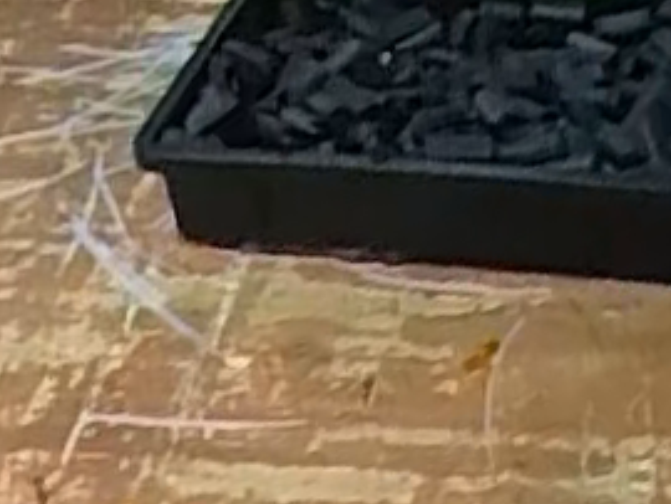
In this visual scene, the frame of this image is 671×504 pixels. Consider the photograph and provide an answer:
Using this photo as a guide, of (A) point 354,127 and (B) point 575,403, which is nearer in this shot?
(B) point 575,403

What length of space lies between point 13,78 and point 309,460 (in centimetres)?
39.7

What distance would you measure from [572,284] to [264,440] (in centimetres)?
18.3

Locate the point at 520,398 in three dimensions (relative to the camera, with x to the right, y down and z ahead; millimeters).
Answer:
(87, 69, 665)

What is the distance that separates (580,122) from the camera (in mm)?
752

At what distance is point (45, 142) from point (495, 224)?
308 mm

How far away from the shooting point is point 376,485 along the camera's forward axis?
62.5 centimetres

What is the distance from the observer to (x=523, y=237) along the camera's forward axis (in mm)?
719

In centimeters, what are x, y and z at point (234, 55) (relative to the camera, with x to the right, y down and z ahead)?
(-5.6, -11.0, 82.3)

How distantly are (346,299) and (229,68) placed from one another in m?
0.16

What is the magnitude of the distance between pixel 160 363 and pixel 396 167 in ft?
0.49

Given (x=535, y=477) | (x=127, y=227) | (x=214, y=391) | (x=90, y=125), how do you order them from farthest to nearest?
(x=90, y=125)
(x=127, y=227)
(x=214, y=391)
(x=535, y=477)

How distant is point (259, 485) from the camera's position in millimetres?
632

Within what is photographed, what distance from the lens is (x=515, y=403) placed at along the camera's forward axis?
0.66m

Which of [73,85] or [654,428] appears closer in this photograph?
[654,428]

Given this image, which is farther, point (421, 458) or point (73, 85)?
point (73, 85)

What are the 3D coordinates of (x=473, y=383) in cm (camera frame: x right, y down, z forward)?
(6.6, 6.3, 67.6)

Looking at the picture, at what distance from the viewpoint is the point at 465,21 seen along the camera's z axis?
88.2cm

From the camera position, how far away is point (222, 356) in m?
0.71

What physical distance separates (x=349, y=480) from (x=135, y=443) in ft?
0.34

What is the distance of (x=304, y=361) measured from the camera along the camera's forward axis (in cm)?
70.0

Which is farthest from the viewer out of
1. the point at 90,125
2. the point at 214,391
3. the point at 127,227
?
the point at 90,125

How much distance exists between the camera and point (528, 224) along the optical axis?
0.71m
